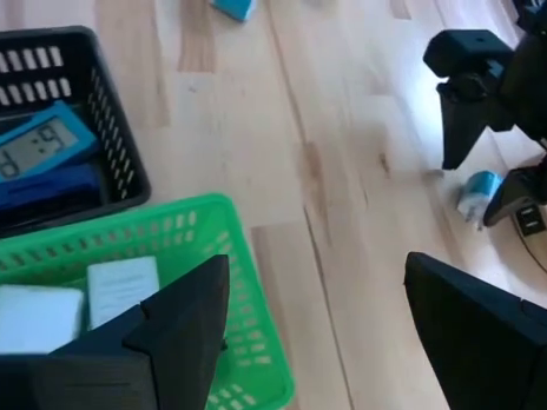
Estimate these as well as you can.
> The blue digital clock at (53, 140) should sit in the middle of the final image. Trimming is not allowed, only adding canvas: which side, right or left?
left
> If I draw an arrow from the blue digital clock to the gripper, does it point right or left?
right
